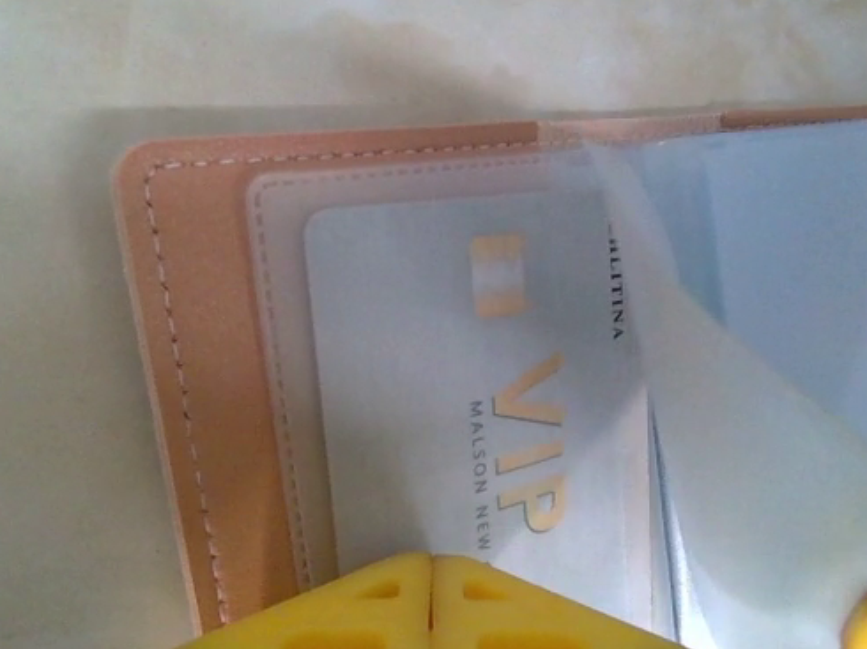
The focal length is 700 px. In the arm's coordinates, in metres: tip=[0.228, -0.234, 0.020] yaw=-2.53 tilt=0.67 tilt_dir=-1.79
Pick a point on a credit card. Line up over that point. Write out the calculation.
Credit card: pixel (473, 419)
Spot straight below the gripper: (403, 572)
Gap right in the picture ≈ 0.006 m
Gap up in the picture ≈ 0.023 m
Picture right, in the arm's axes = (cos(yaw), sin(yaw)) = (cos(-2.53), sin(-2.53)) = (-0.819, -0.574)
Picture up, in the arm's axes = (-sin(yaw), cos(yaw)) = (0.574, -0.819)
Move = gap right × picture right + gap up × picture up = 0.006 × (-0.819, -0.574) + 0.023 × (0.574, -0.819) = (0.008, -0.022) m
Goal = tip + move = (0.228, -0.234) + (0.008, -0.022) = (0.236, -0.256) m
Distance to move = √(0.008² + (-0.022)²) = 0.023 m
Lined up before moving (within 0.02 m)? 0.023 ≥ 0.02, so no
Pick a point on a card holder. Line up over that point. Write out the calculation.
Card holder: pixel (190, 366)
Spot straight below the gripper: (403, 572)
Gap right in the picture ≈ -0.031 m
Gap up in the picture ≈ 0.031 m
Picture right, in the arm's axes = (cos(yaw), sin(yaw)) = (cos(-2.53), sin(-2.53)) = (-0.819, -0.574)
Picture up, in the arm's axes = (-sin(yaw), cos(yaw)) = (0.574, -0.819)
Move = gap right × picture right + gap up × picture up = -0.031 × (-0.819, -0.574) + 0.031 × (0.574, -0.819) = (0.043, -0.008) m
Goal = tip + move = (0.228, -0.234) + (0.043, -0.008) = (0.271, -0.242) m
Distance to move = √(0.043² + (-0.008)²) = 0.044 m
Lined up before moving (within 0.02 m)? 0.044 ≥ 0.02, so no
